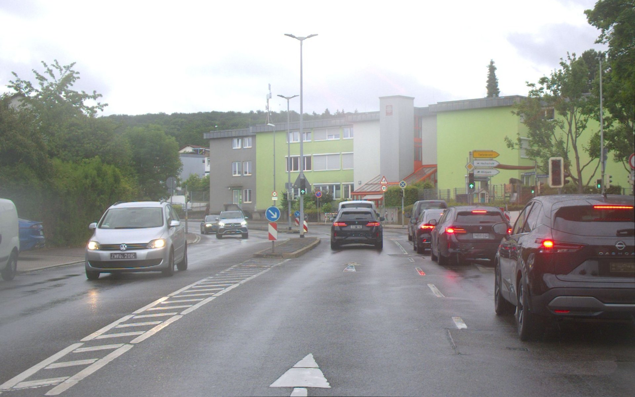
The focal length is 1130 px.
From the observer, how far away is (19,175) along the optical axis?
35.3 m

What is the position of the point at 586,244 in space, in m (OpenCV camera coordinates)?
(2.71, 0.50, 11.35)

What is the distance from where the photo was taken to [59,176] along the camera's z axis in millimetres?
38026

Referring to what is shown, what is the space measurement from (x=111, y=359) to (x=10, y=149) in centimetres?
2587

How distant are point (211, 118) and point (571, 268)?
21.8 meters

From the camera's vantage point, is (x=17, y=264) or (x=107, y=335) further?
(x=17, y=264)

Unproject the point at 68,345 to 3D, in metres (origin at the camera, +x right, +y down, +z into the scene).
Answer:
(-2.46, 1.50, 11.32)

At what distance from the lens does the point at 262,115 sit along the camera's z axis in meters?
32.3

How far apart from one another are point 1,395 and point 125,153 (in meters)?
50.0

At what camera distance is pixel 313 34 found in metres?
57.1

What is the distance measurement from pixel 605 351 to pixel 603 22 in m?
22.8

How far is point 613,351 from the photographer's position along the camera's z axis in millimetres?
11327

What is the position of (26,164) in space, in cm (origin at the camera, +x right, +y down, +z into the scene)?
(-929, -95, 3643)

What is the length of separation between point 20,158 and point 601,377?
29122 mm

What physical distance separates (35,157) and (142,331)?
1001 inches

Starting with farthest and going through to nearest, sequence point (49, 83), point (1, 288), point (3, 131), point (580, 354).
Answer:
point (49, 83)
point (3, 131)
point (1, 288)
point (580, 354)

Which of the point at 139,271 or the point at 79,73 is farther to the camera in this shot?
the point at 79,73

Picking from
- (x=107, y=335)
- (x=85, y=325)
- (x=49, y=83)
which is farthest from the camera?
(x=49, y=83)

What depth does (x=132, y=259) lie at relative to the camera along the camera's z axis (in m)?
22.9

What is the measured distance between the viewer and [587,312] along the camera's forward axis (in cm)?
1129

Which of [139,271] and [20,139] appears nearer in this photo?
[139,271]

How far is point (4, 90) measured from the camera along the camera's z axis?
36.5m

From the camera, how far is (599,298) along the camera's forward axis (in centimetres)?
1133
